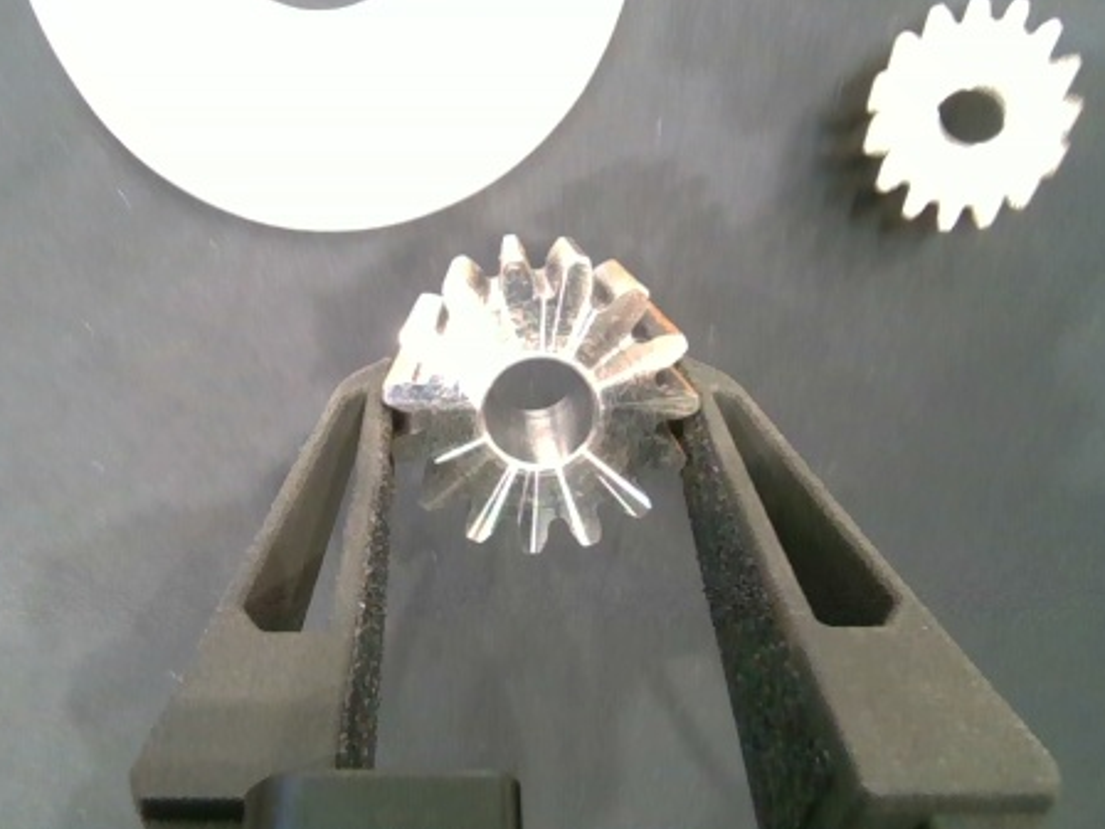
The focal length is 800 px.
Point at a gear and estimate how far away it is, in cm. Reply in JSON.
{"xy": [975, 60], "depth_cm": 15.9}
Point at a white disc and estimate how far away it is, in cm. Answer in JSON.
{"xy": [329, 117], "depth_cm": 18.0}
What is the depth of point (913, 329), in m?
0.19
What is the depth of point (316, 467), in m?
0.10
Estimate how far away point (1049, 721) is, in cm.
20.2
